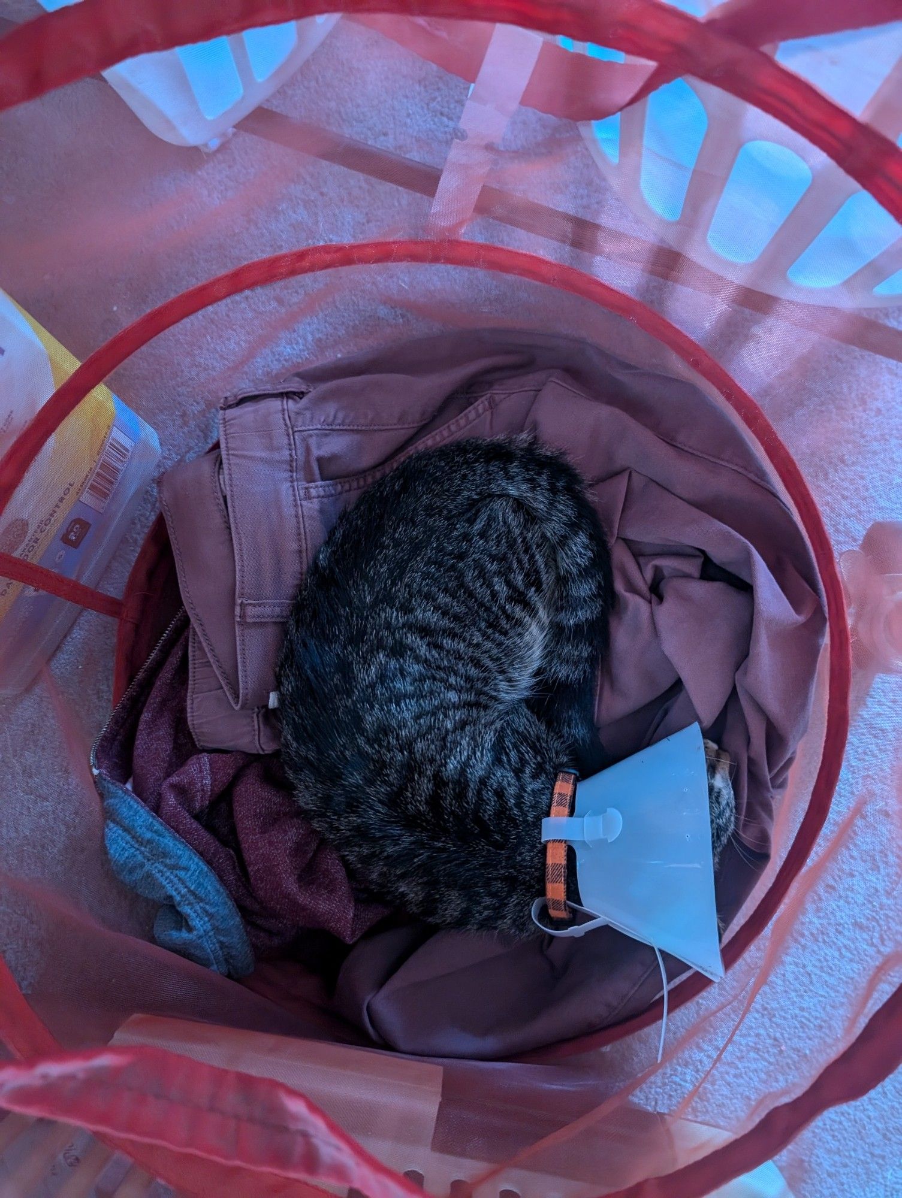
How far is the sleeping tabby kitten at (455, 678) from me, looking through this camera?
[a] 22.5 in [b] 43.4 in
[a] 22.5 in
Which is nearer to us in this shot, the zipper at (132, 687) or the white cord at (664, 1015)?
[a] the zipper [b] the white cord
[b] the white cord
Compare the depth of pixel (339, 477) and the orange plaid collar at (559, 850); which is closer to the camera?
[a] pixel (339, 477) [b] the orange plaid collar at (559, 850)
[b] the orange plaid collar at (559, 850)
Pixel (476, 814) is it farther from camera than pixel (357, 281)?
[a] No [b] Yes
[a] No
What is the depth value of pixel (745, 182)?
[a] 37.5 in [b] 20.4 in
[b] 20.4 in
Length of the straight line joining the white cord at (664, 1015) and the zipper at (132, 687)?
[a] 29.6 in [b] 3.2 in [c] 14.1 in [d] 6.7 in
[c] 14.1 in
Could you work out the distance between pixel (476, 814) and the sleeping tabby kitten at (455, 678)?
[a] 1.3 in [b] 2.0 in [c] 3.1 in
[c] 3.1 in
